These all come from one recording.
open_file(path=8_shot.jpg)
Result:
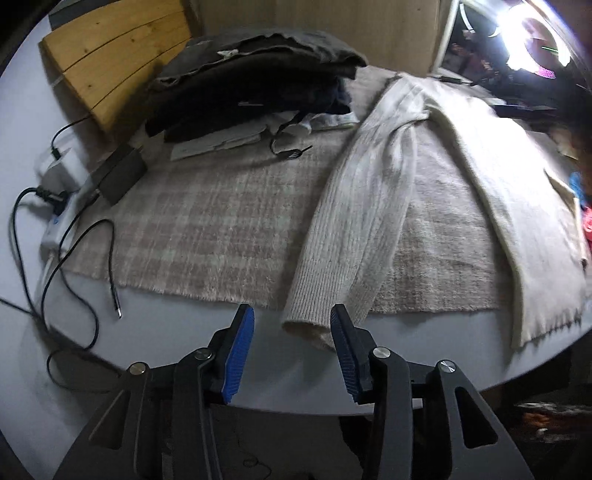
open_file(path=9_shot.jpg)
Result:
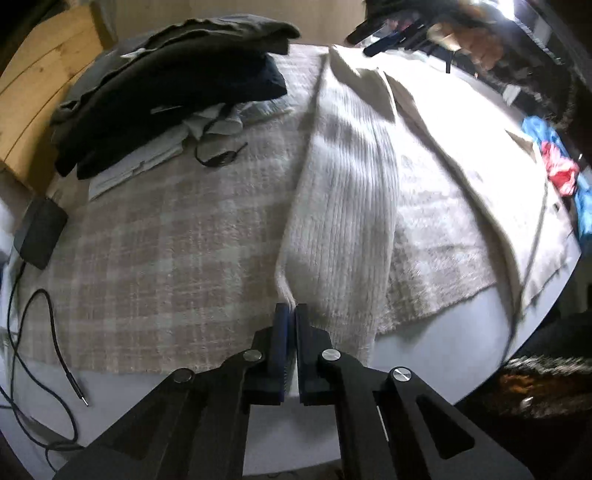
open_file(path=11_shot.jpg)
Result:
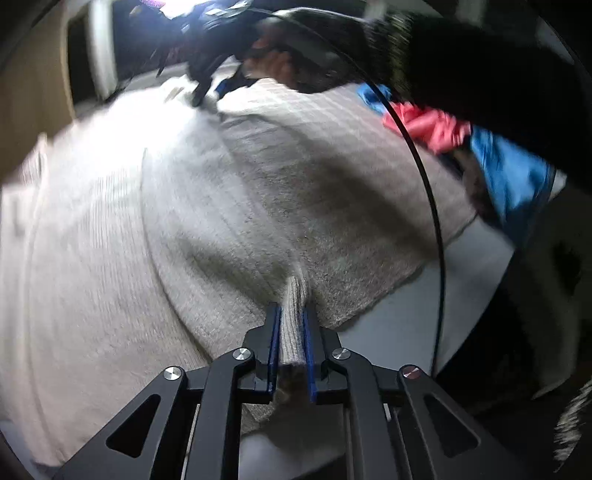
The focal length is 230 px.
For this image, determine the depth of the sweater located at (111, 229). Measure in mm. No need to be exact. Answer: 154
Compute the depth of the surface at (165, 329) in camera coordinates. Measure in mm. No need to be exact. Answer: 122
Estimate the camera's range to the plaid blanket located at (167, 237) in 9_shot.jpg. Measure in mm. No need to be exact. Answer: 164
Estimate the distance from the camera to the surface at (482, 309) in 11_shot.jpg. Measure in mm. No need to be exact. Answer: 156
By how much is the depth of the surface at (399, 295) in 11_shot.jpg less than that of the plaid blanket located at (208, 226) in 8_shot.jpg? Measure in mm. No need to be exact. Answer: 43
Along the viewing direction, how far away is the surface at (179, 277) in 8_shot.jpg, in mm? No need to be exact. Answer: 179
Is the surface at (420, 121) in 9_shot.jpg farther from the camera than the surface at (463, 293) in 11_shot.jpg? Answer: yes
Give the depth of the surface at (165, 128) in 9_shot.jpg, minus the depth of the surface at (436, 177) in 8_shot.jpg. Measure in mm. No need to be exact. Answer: -43
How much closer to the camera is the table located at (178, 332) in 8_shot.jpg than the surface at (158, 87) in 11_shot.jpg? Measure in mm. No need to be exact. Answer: 178
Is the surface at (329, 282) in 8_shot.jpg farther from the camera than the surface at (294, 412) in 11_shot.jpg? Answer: yes
